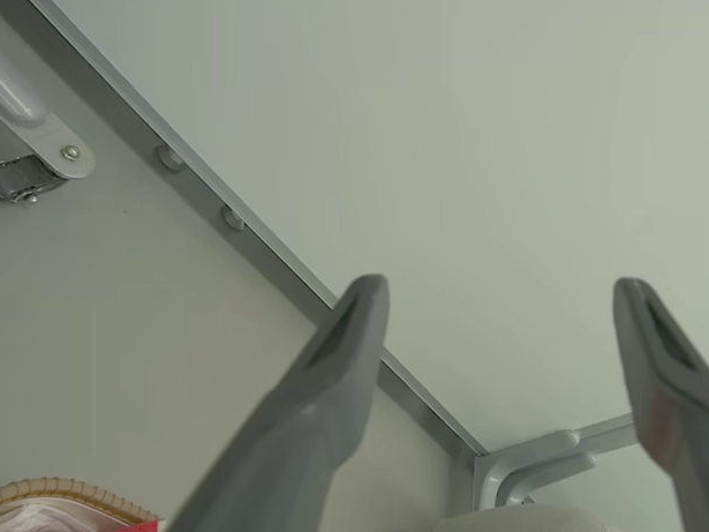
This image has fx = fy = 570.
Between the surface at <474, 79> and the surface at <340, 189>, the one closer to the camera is the surface at <474, 79>.
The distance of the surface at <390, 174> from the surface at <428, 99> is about 10.0 cm.
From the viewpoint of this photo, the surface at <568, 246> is 63.9 cm away.
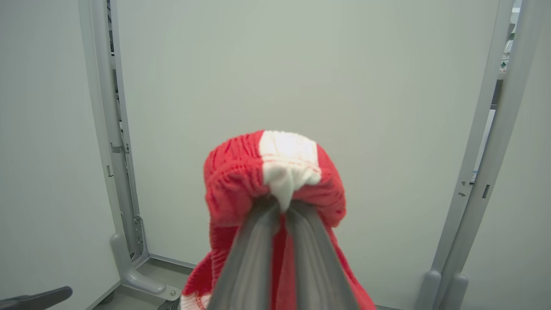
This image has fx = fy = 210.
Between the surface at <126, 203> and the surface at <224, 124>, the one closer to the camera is the surface at <224, 124>.
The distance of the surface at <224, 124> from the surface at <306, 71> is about 26.3 cm.
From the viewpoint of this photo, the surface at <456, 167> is 49.7 cm away.
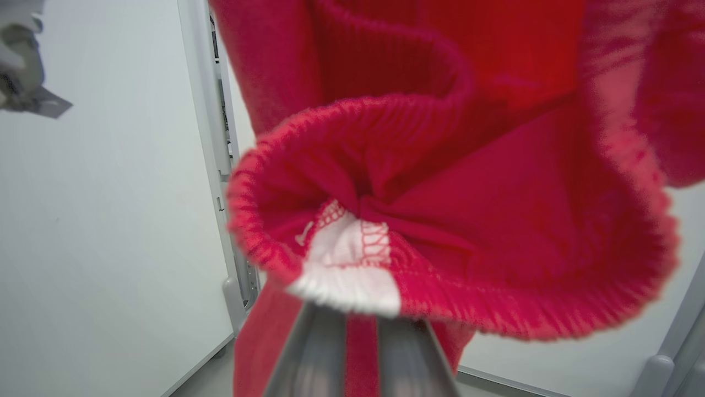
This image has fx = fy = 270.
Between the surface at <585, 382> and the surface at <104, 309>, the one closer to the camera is the surface at <104, 309>.
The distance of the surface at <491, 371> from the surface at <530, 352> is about 10.4 cm.
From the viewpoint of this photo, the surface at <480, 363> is 61.0 cm away.
